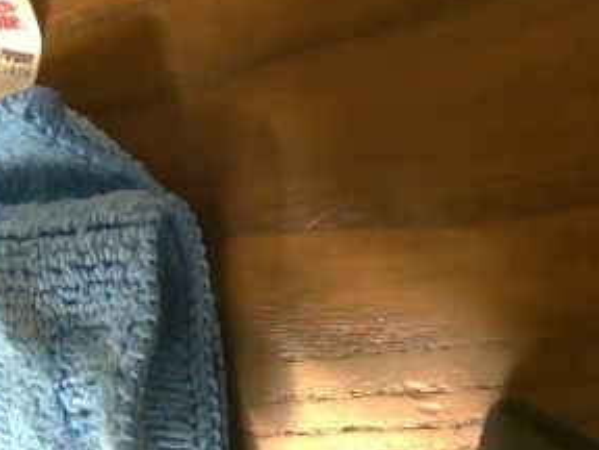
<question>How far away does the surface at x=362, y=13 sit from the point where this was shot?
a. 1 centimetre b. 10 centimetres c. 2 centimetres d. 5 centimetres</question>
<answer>b. 10 centimetres</answer>
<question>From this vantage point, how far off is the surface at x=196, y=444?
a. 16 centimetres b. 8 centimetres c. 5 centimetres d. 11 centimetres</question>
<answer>d. 11 centimetres</answer>
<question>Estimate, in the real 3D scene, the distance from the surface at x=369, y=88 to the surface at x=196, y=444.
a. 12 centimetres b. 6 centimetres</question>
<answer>b. 6 centimetres</answer>
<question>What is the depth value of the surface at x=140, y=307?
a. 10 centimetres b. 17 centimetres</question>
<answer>a. 10 centimetres</answer>
